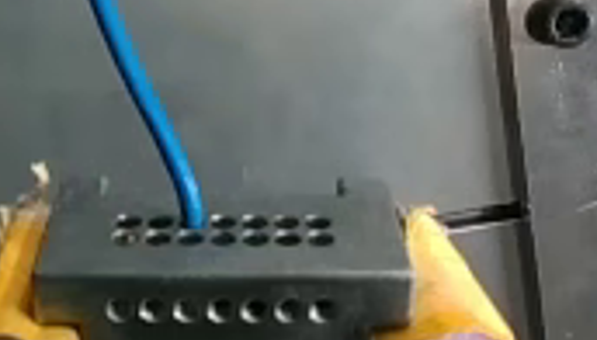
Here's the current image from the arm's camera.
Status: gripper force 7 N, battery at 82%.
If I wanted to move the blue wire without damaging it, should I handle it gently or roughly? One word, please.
Gently
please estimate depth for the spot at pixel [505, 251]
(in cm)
About 23.1 cm
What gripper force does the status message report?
7 N
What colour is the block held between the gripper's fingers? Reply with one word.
Black
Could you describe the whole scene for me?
A black block with rows of round holes sits between two yellow gripper fingers, and a blue wire runs down into one of the holes on its top. Behind it is a smooth dark grey surface, with a dark strip along the right side that has a round bolt near its top.
